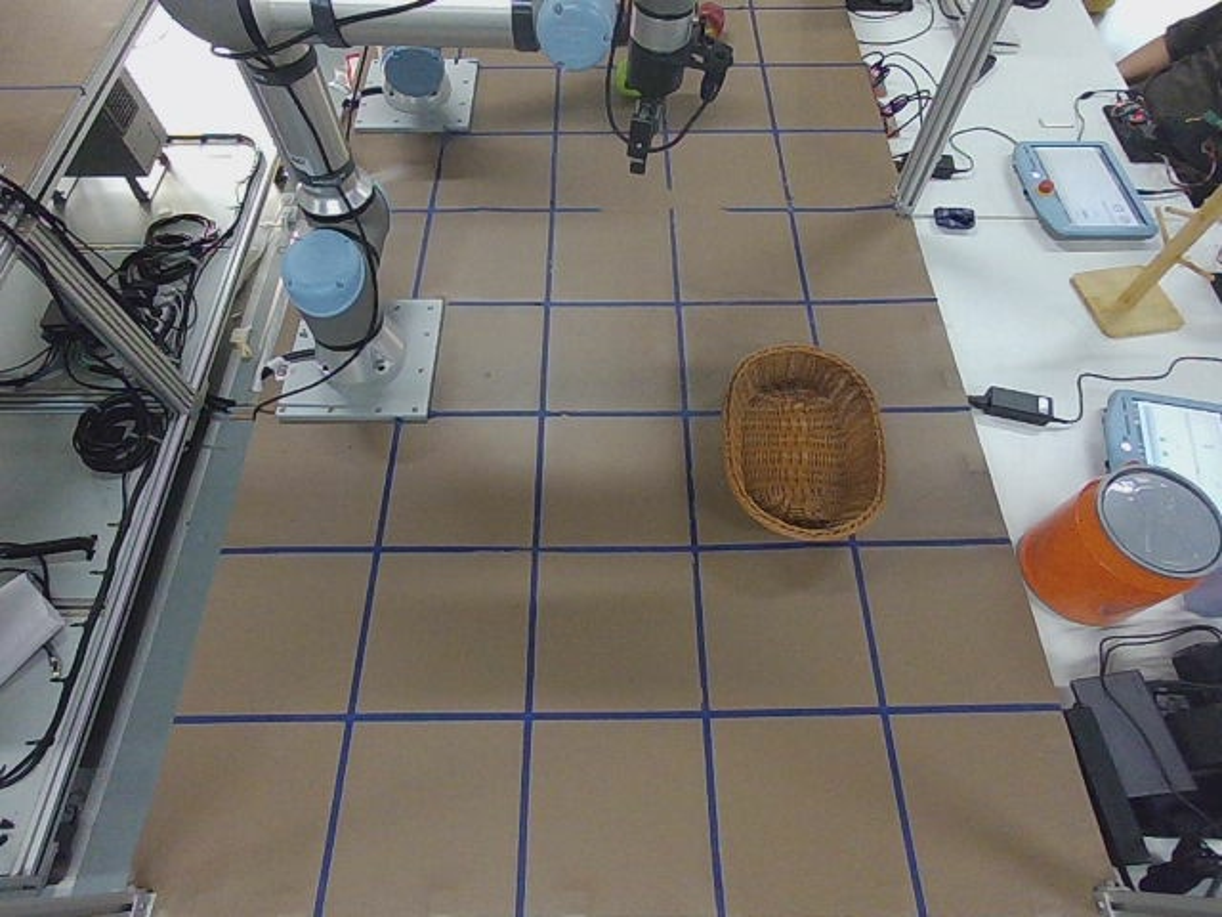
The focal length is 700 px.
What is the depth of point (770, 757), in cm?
91.7
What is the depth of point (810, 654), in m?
0.98
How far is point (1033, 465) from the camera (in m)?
1.22
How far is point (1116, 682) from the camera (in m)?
0.95
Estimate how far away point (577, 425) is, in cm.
117.4
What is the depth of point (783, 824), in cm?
87.9
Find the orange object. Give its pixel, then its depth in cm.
(1125, 543), 92.0 cm
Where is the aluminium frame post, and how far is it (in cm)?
(974, 46), 110.8 cm
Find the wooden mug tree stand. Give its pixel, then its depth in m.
(1127, 302), 1.367 m
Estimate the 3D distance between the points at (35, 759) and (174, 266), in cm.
143.2
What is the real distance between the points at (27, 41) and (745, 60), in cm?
169.7
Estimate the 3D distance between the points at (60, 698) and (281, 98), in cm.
147.4
